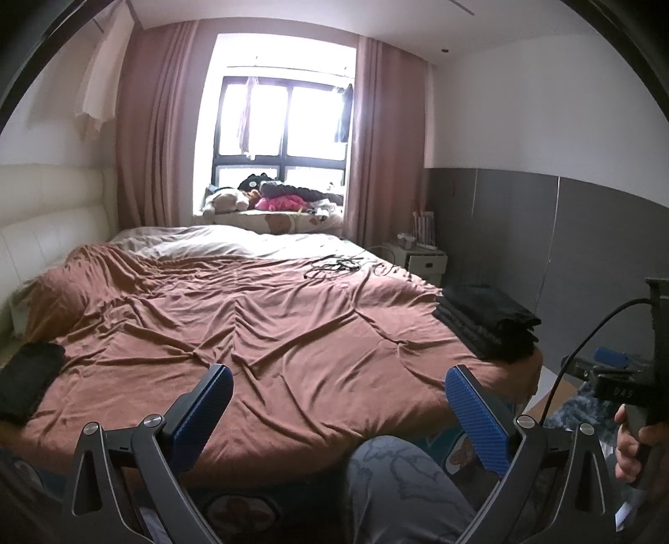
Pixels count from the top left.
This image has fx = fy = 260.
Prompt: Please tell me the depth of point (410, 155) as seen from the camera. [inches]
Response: 75.1 in

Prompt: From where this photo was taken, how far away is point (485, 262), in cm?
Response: 160.6 cm

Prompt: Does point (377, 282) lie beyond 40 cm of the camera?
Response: yes

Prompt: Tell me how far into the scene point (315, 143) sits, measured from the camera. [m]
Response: 2.512 m

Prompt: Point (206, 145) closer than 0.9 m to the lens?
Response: no

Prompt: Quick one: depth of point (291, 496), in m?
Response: 0.337 m

